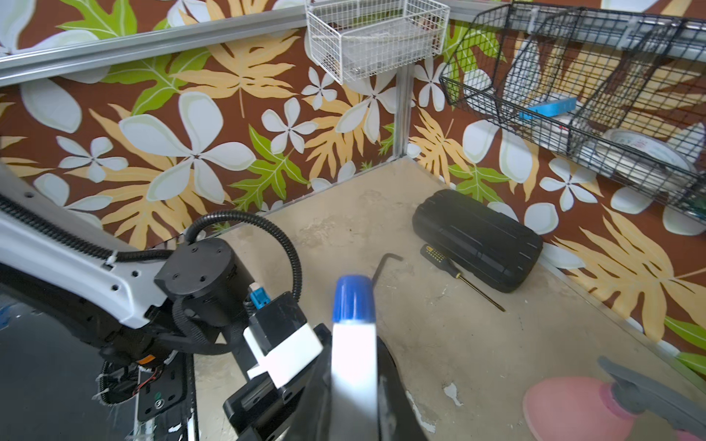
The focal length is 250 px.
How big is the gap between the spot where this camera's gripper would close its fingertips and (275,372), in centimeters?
8.8

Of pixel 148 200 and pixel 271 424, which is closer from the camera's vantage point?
pixel 271 424

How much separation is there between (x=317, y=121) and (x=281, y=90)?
0.405 feet

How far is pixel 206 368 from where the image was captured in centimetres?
45.4

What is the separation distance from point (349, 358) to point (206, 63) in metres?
0.61

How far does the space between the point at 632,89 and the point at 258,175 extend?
741 millimetres

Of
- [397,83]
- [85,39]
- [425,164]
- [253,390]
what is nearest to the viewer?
[253,390]

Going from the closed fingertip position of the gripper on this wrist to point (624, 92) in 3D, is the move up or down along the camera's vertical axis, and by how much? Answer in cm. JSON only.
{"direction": "up", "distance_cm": 21.9}

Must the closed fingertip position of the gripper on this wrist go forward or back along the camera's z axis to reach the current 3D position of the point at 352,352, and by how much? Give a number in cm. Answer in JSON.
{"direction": "back", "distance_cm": 2.1}

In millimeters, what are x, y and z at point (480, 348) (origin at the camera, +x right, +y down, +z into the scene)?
(229, 213, 439)

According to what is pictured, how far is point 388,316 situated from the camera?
0.49 meters

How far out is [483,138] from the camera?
598 millimetres

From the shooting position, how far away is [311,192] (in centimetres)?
82.3

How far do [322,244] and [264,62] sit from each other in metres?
0.41

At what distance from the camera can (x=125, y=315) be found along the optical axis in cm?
23.7

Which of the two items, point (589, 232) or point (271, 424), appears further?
point (589, 232)

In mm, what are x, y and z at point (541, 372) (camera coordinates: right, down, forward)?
(314, 235, 409)

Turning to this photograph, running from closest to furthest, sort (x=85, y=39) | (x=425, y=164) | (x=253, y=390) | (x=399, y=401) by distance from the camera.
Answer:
(x=399, y=401), (x=253, y=390), (x=85, y=39), (x=425, y=164)

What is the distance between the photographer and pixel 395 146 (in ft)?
2.86

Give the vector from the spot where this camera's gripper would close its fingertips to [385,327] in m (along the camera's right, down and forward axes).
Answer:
(0.066, 0.142, 0.380)

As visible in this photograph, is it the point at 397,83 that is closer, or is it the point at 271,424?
the point at 271,424

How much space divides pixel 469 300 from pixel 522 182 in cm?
27.5

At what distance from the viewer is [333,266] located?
57.6 centimetres

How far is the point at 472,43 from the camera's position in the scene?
0.53 metres

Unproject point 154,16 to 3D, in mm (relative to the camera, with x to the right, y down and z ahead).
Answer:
(-338, -326, 424)

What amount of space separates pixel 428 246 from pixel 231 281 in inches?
17.48

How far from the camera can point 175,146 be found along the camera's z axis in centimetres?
55.2
